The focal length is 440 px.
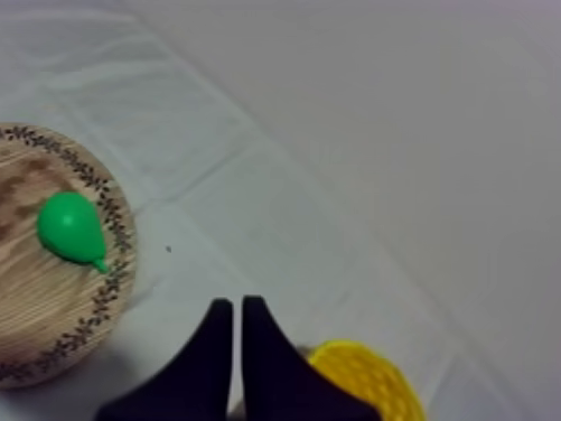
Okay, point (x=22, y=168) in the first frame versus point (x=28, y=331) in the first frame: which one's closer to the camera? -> point (x=28, y=331) in the first frame
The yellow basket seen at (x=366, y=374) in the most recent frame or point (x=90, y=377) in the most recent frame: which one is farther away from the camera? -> the yellow basket seen at (x=366, y=374) in the most recent frame
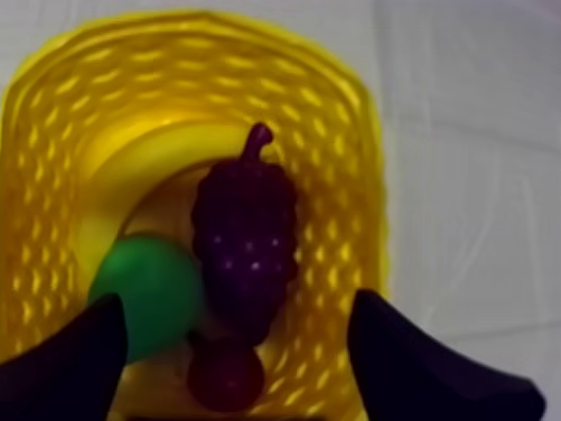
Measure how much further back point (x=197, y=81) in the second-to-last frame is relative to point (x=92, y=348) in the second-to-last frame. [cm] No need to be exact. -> 23 centimetres
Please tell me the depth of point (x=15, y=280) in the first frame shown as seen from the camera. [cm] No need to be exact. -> 37 centimetres
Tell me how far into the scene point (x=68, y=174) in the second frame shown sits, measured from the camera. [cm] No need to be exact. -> 23 centimetres
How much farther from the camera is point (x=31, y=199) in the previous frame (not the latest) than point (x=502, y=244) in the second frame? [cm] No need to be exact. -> 7 centimetres
